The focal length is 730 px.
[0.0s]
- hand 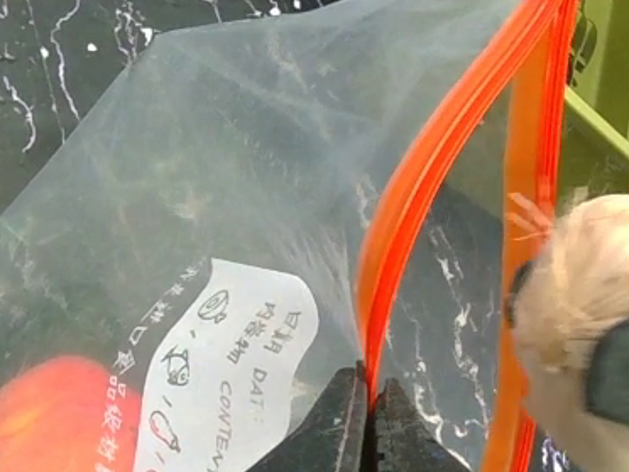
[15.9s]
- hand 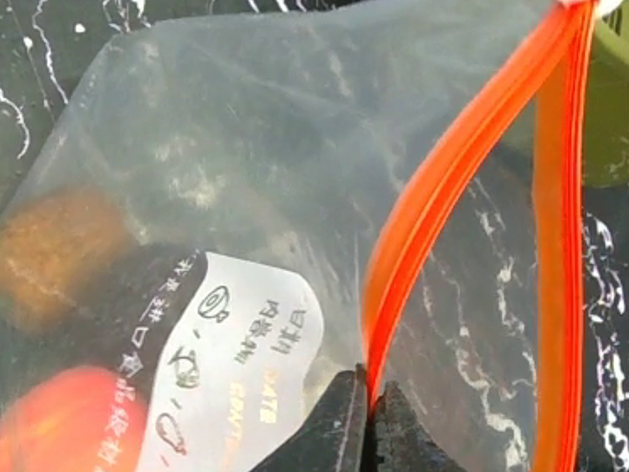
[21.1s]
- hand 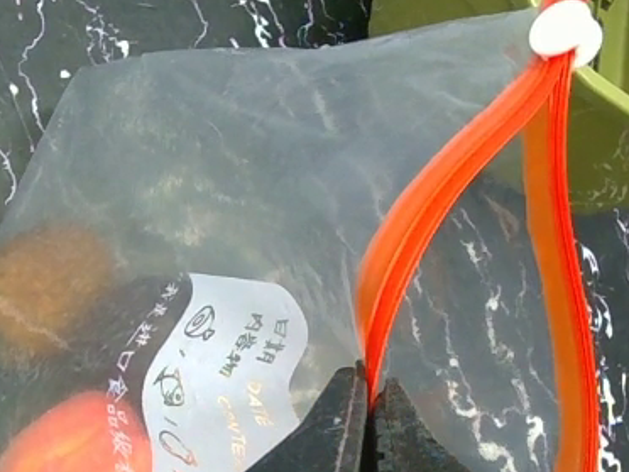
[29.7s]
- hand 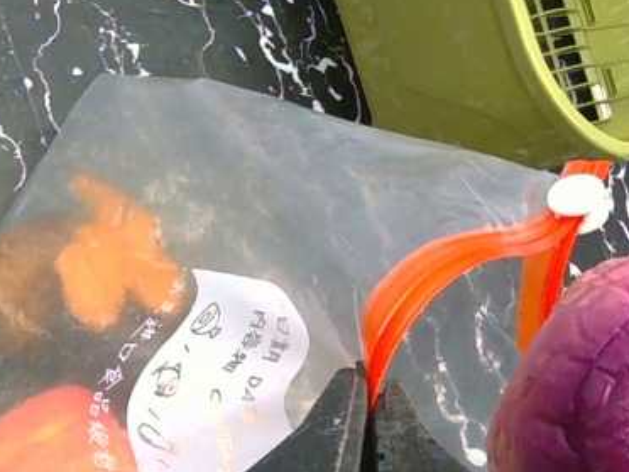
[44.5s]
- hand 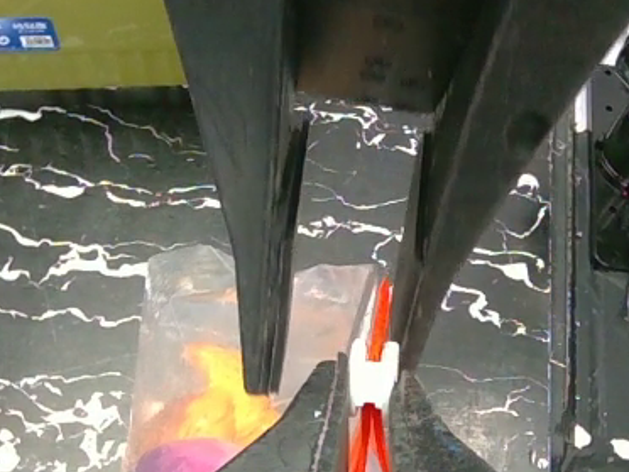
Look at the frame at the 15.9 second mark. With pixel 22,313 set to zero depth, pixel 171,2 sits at 8.9 centimeters.
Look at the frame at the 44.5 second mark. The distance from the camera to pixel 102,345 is 45.3 centimeters.
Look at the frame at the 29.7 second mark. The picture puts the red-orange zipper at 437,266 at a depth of 14.4 centimeters.
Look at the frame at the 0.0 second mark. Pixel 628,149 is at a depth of 40.8 centimeters.
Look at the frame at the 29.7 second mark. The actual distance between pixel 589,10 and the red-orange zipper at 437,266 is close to 57.2 centimeters.
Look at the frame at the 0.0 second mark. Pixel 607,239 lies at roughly 11.5 centimeters from the camera.
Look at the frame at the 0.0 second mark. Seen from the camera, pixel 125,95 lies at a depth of 40.8 centimeters.
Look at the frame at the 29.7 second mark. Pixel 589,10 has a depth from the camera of 63.4 centimeters.
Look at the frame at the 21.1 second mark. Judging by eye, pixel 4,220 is 35.9 centimeters from the camera.
